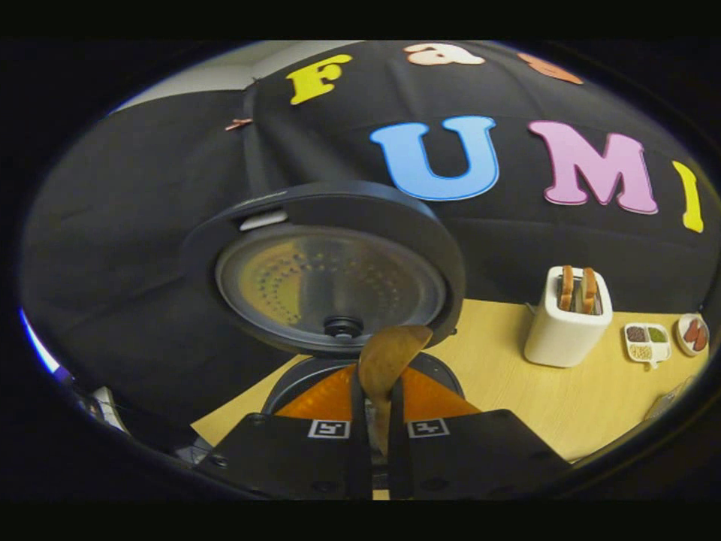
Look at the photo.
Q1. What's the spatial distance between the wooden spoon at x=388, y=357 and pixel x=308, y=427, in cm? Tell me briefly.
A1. The estimated distance from pixel x=308, y=427 to the wooden spoon at x=388, y=357 is 6.8 cm.

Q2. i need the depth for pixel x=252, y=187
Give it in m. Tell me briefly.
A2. Along the camera's viewing axis, pixel x=252, y=187 is 0.731 m out.

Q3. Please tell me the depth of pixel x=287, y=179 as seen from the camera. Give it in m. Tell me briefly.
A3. Pixel x=287, y=179 lies at roughly 0.706 m from the camera.

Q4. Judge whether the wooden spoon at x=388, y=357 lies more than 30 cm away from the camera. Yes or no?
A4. no

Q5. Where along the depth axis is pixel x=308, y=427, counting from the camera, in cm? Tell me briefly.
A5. Pixel x=308, y=427 sits 6.2 cm from the camera.

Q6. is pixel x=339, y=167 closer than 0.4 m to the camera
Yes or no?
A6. no

